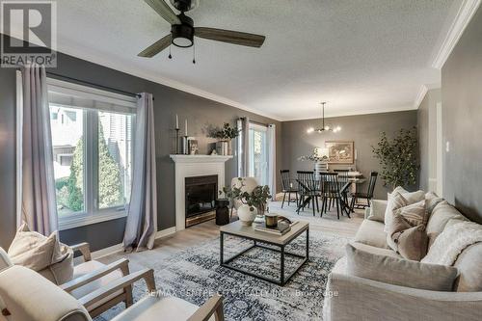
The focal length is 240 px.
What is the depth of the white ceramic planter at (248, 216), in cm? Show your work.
Edges: (246, 204), (247, 226)
Actual span ≈ 25.9 cm
Span in the image = √((247 - 246)² + (226 - 204)²) = 22 px
Distance = focal length × actual span / span in the image = 240 × 25.9 / 22 = 282.5 cm
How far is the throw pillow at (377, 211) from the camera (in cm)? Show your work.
Edges: (377, 199), (374, 220)
Actual span ≈ 28.4 cm
Span in the image = √((377 - 374)² + (220 - 199)²) = 21 px
Distance = focal length × actual span / span in the image = 240 × 28.4 / 21 = 324.6 cm
